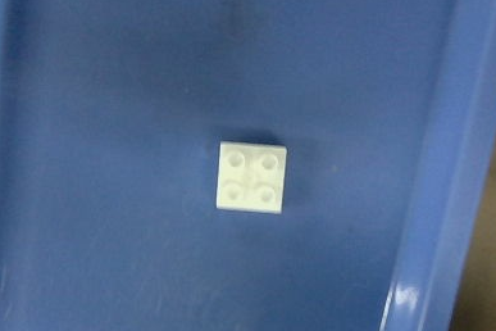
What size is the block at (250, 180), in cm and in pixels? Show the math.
Physical size ≈ 3.3 cm
Edges: (248, 211), (253, 143)
Apparent size = √((253 - 248)² + (211 - 143)²) = 68 px
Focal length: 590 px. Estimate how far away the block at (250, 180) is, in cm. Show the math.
Distance = focal length × physical size / apparent size = 590 × 3.3 / 68 = 28.6 cm
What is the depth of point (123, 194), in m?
0.31
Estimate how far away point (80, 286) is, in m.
0.32
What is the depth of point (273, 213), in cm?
31.2
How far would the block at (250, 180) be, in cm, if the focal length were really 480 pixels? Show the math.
Distance = focal length × physical size / apparent size = 480 × 3.3 / 68 = 23.3 cm
